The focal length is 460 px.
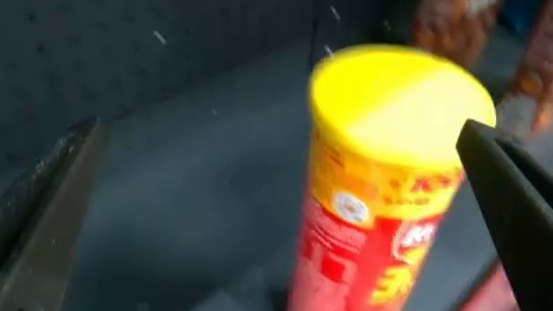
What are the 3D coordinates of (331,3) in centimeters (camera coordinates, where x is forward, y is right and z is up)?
(53.8, 6.4, 17.9)

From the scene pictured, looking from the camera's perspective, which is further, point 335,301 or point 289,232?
point 289,232

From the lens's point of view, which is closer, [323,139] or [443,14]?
[323,139]

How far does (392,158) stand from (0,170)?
0.316 m

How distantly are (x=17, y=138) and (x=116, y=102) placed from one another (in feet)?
0.283

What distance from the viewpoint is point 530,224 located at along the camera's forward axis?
9.7 cm

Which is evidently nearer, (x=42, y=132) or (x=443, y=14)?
(x=42, y=132)

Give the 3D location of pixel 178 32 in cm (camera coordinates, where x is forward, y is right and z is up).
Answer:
(39.9, -8.8, 11.0)

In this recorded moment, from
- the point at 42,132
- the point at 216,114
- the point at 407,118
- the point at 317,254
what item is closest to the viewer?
the point at 407,118

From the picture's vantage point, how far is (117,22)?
34.9 cm

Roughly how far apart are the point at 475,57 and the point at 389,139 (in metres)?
0.518

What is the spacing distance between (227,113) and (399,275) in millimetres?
318

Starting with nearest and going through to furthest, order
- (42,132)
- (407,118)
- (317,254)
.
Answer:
(407,118)
(317,254)
(42,132)

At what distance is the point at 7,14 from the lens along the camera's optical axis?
0.287m

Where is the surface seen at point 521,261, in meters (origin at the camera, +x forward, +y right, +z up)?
(0.101, 0.053, -0.023)

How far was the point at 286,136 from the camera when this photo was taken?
47.2 cm

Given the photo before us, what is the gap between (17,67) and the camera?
12.20 inches

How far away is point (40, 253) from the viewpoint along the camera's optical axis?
0.271 ft

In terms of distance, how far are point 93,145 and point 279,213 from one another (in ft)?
0.957

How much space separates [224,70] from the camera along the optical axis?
1.531ft

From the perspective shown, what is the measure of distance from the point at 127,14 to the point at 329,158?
255 mm

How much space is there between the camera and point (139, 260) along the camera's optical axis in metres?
0.348

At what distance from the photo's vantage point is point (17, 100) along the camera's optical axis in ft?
1.056
